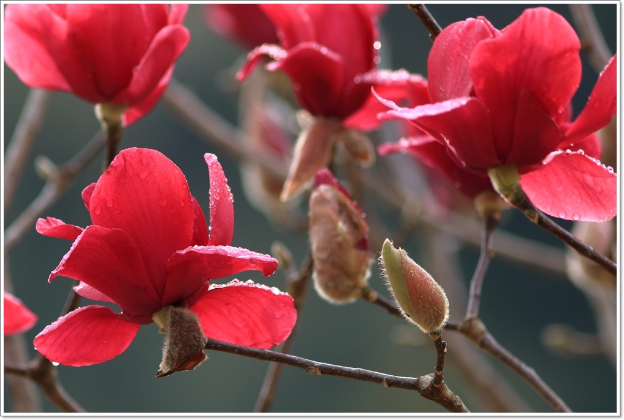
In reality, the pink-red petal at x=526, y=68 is 0.035 meters wide.
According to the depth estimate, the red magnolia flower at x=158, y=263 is 0.387 meters from the camera.
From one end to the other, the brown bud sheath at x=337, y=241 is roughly 0.052 meters.
